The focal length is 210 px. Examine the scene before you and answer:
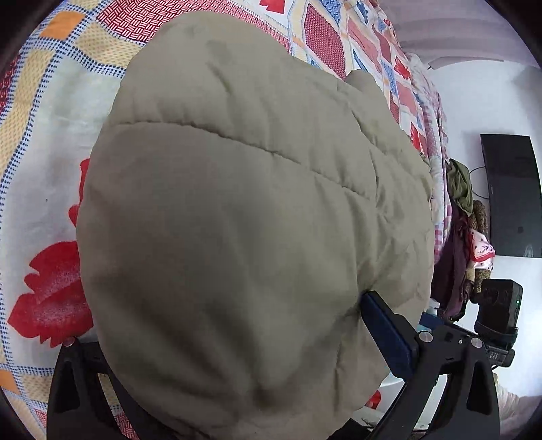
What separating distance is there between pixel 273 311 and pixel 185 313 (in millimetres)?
29

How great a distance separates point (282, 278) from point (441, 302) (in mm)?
897

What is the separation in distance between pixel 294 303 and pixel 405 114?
640mm

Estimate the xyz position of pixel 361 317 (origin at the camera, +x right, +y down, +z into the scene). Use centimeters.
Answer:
(5.0, 4.8, 10.3)

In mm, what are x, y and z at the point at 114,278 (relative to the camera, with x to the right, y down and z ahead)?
(-39, 11, 40)

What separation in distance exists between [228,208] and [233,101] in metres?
0.037

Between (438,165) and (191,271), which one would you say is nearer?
(191,271)

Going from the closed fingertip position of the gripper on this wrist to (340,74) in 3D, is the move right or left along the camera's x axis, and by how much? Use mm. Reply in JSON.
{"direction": "right", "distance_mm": 96}

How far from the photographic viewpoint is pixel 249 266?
61 millimetres

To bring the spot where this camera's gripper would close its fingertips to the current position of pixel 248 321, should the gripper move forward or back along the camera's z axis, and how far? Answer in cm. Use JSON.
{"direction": "back", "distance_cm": 7.1}

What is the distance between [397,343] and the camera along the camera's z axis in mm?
67

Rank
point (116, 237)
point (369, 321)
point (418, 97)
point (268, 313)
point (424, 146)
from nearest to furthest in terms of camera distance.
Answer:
point (116, 237) → point (268, 313) → point (369, 321) → point (424, 146) → point (418, 97)

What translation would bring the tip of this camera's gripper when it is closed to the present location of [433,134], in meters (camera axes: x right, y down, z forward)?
(0.722, -0.471, 0.533)

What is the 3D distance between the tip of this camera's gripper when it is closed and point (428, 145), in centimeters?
98.7

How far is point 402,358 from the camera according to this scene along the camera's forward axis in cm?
6.0

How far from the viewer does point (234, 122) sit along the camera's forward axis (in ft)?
0.197

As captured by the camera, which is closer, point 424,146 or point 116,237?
point 116,237

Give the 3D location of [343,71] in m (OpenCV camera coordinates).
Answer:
(0.103, -0.236, 0.229)

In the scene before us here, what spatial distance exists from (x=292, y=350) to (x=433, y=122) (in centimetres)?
110.2

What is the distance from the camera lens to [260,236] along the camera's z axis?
0.205 ft

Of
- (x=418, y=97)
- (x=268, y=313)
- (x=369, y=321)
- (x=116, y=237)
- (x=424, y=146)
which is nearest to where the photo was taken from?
(x=116, y=237)

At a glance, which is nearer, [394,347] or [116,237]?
[116,237]

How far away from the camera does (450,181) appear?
0.653m

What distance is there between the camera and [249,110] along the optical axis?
6.3cm

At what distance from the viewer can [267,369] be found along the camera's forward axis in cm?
6.4

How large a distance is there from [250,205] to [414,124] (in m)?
0.704

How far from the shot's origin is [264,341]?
0.205 ft
